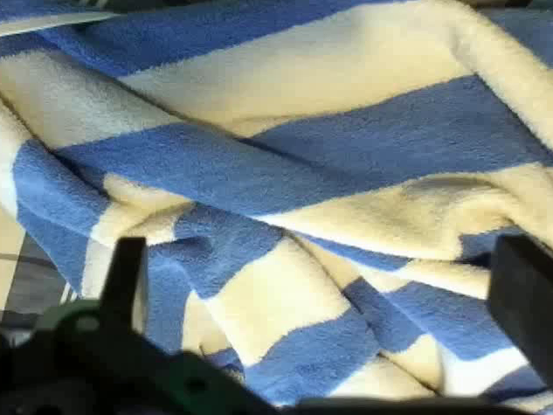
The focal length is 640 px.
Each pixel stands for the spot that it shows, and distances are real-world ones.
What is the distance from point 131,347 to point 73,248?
42.8 cm

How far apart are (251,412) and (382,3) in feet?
1.222

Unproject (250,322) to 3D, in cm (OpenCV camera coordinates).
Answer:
(-1.9, 8.1, 45.8)

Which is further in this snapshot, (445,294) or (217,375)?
(445,294)

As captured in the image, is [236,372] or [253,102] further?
[236,372]

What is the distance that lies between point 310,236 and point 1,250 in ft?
1.404

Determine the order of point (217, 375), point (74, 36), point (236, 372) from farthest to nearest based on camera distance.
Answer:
point (236, 372)
point (74, 36)
point (217, 375)

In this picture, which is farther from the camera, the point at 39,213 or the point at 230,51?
the point at 39,213

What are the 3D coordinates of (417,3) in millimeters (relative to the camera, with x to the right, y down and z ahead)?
(89, -130, 417)

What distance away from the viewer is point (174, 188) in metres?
0.411

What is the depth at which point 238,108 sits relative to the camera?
16.64 inches

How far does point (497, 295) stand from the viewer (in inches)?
6.59

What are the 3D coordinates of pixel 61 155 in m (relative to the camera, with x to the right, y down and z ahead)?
(-0.149, -0.036, 0.429)

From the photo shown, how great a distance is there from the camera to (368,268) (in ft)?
1.448

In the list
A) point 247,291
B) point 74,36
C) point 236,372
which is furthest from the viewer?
point 236,372

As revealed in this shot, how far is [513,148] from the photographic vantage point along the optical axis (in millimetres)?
433

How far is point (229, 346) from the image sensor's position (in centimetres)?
51.6

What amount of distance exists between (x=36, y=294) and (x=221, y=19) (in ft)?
1.539

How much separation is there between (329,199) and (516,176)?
122 mm

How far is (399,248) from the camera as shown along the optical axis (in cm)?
41.0

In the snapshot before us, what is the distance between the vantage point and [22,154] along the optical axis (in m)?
0.423

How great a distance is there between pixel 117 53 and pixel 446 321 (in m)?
0.278

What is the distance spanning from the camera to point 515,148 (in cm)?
43.3
